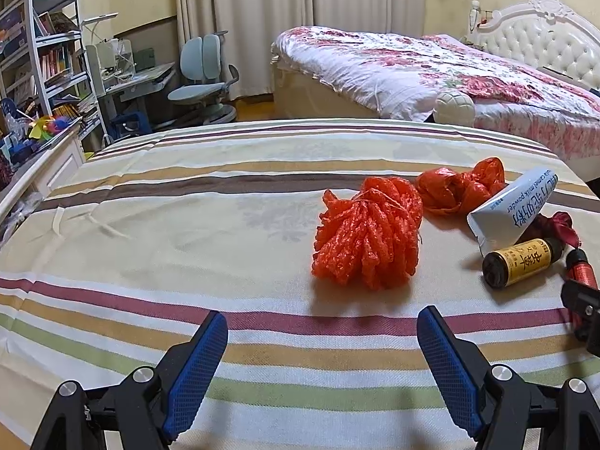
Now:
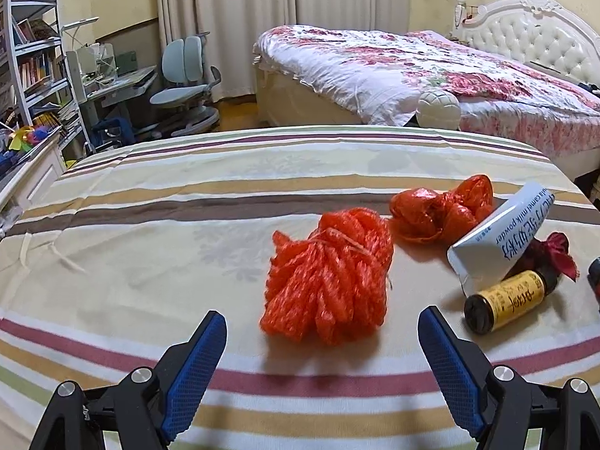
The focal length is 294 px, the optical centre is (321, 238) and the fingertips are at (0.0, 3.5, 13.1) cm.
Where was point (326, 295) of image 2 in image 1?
[372, 239]
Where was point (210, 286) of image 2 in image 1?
[255, 247]
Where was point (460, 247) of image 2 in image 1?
[477, 213]
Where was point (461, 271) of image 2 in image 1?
[479, 233]
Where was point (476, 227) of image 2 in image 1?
[490, 198]
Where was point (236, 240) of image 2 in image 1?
[278, 209]
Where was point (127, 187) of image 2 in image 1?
[165, 166]
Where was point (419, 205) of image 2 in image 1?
[441, 181]
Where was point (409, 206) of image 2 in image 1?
[432, 182]
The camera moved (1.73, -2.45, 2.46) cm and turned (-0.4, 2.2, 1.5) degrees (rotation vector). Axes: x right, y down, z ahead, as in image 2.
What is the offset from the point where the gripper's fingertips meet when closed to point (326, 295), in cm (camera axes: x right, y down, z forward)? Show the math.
Match in image 1: (372, 239)
Lens distortion: small
With the camera's turn undone = (372, 239) rotated by (0.4, -2.2, -1.5) degrees = (360, 236)
Disparity in y = 236 − 295 = -59 px
Pixels from centre = 236 − 238 = -2 px
Depth = (focal length × move down − pixels from centre × move ahead) ÷ disparity = (294 × (-2.45) − (-2) × 2.46) ÷ (-59) = (-720.3 − (-4.92)) ÷ (-59) = -715.38 ÷ (-59) = 12.1 cm
Right of the camera = (x − centre x) × depth ÷ focal length = (326 − 321) × 12.1 ÷ 294 = 0.2 cm
Down from the camera = (y − centre y) × depth ÷ focal length = (295 − 238) × 12.1 ÷ 294 = 2.3 cm
From the fingertips = (right, down, depth) − fingertips = (0.2, 2.3, 12.1) − (0.0, 3.5, 13.1) = (0.2, -1.2, -1.0) cm
Would closing now pinch that exact spot? maybe
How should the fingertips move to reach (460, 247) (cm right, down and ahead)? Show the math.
Match in image 1: (477, 213)
Lens distortion: too large to triangulate
Depth by eye ≈ 15.0 cm
Right of the camera ≈ 7.7 cm
Down from the camera ≈ 0.5 cm
From the fingertips = (right, down, depth) − fingertips = (7.7, 0.5, 15.0) − (0.0, 3.5, 13.1) = (7.7, -3.0, 1.9) cm
Would closing now pinch that exact spot? no
